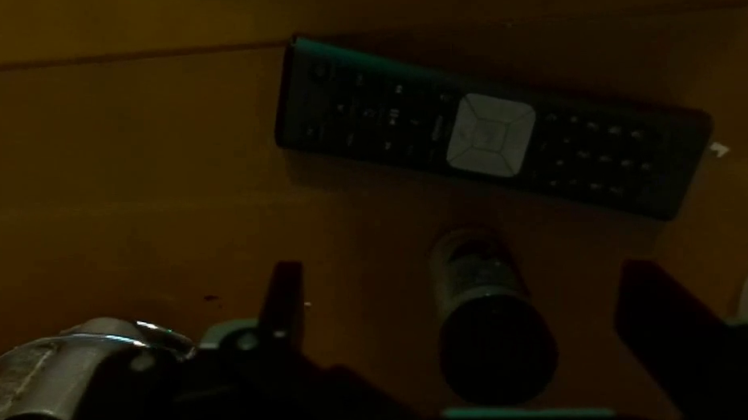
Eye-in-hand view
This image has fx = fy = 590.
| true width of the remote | 2 inches |
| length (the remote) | 7 inches |
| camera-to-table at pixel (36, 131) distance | 12 inches |
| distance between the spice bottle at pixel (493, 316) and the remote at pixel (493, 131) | 3 inches |
